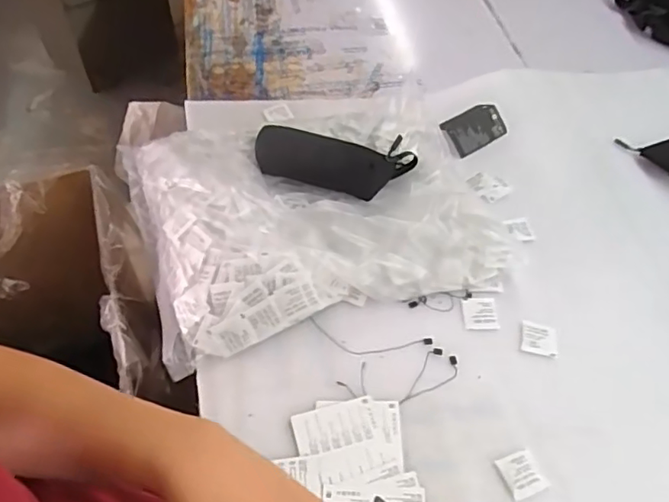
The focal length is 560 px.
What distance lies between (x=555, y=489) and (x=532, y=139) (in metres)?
0.524

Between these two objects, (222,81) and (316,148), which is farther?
(222,81)

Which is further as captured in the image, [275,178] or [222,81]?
[222,81]

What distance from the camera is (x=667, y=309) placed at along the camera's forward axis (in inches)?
28.76

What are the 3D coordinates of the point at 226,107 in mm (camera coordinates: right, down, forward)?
(-175, -233, 902)

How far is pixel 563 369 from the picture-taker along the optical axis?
25.50 inches

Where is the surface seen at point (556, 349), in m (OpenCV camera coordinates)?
(0.261, 0.115, 0.657)

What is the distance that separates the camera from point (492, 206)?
2.599 feet

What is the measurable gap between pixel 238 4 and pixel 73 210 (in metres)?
0.526

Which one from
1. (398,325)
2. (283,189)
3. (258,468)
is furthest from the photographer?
(283,189)

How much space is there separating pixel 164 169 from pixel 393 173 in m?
0.315

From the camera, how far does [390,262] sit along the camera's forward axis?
0.664m

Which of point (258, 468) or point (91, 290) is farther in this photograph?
point (91, 290)

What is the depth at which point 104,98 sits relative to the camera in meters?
2.120

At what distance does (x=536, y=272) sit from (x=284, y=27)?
2.204 ft

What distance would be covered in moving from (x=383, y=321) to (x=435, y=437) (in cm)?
14.6

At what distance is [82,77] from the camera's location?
6.913 feet

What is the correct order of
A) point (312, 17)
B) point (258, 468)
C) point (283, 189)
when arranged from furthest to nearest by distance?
1. point (312, 17)
2. point (283, 189)
3. point (258, 468)

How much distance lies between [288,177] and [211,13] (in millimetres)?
517

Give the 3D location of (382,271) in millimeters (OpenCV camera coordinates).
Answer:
(57, 25, 662)

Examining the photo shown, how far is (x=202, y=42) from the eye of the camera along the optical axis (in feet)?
3.342

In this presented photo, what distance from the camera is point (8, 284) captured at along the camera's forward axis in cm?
106.5

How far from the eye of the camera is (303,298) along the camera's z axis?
0.635m
